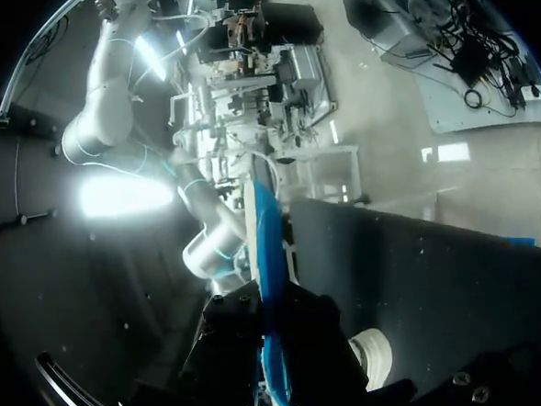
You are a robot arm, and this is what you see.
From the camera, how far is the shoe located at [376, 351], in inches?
Its depth is about 6.7 inches.
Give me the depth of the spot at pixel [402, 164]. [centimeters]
It's 88.9 centimeters away.
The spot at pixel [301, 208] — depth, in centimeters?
55.3 centimeters from the camera.
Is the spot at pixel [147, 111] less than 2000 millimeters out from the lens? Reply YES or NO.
NO
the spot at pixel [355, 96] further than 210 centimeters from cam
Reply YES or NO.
NO
